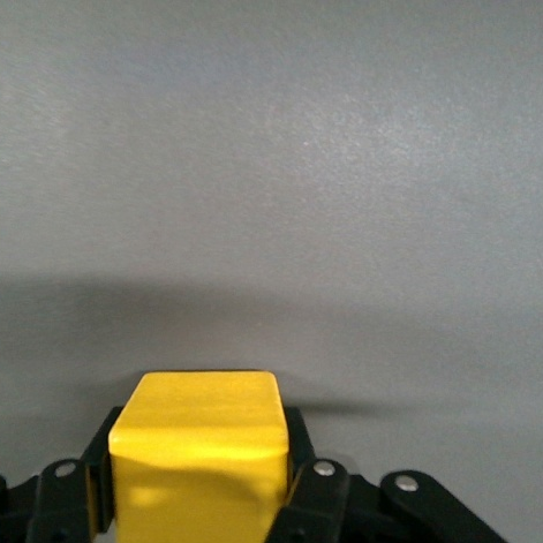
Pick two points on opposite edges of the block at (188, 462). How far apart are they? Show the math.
Physical span ≈ 4.8 cm
Edges: (111, 462), (289, 462)
Span in the image = 289 − 111 = 178 px
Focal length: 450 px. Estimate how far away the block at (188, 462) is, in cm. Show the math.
Distance from the camera = focal length × physical span ÷ span in the image = 450 × 4.8 ÷ 178 = 12.1 cm
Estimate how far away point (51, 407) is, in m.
0.177
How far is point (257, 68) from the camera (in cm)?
16.2
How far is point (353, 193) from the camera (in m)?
0.168
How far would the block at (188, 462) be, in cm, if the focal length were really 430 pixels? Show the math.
Distance from the camera = focal length × physical span ÷ span in the image = 430 × 4.8 ÷ 178 = 11.6 cm
